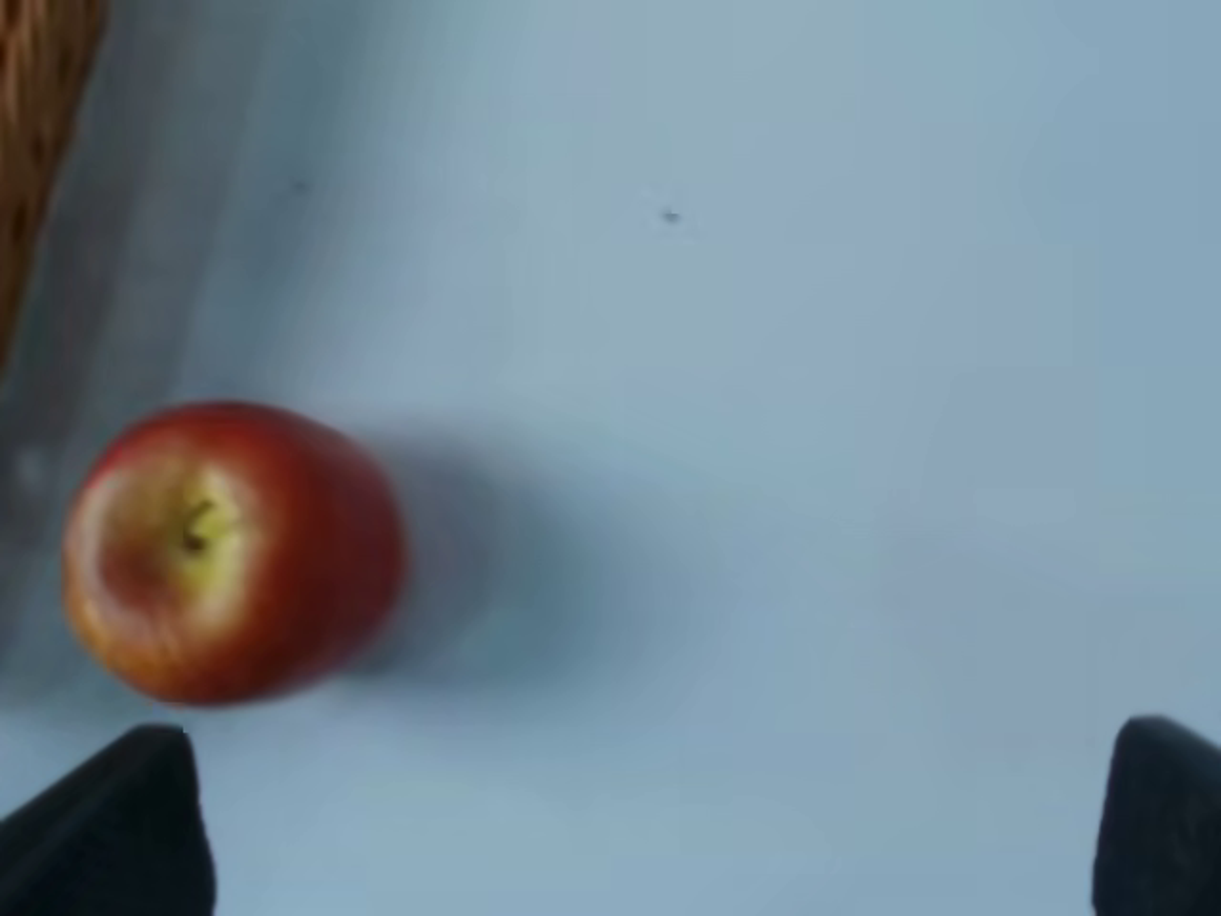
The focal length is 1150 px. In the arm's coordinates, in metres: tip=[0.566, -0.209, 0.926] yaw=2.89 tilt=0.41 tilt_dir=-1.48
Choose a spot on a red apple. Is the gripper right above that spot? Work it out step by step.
Red apple: pixel (229, 552)
Where the gripper would land: (726, 567)
Offset right in the picture ≈ -0.114 m
Offset up in the picture ≈ 0.010 m
Picture right, in the arm's axes = (cos(yaw), sin(yaw)) = (cos(2.89), sin(2.89)) = (-0.969, 0.249)
Picture up, in the arm's axes = (-sin(yaw), cos(yaw)) = (-0.249, -0.969)
Move = offset right · picture right + offset up · picture up = -0.114 · (-0.969, 0.249) + 0.010 · (-0.249, -0.969) = (0.108, -0.038) m
Goal = tip + move = (0.566, -0.209) + (0.108, -0.038) = (0.674, -0.247) m
Distance to move = √(0.108² + (-0.038)²) = 0.114 m
Lined up (within 0.02 m)? 0.114 ≥ 0.02, so no
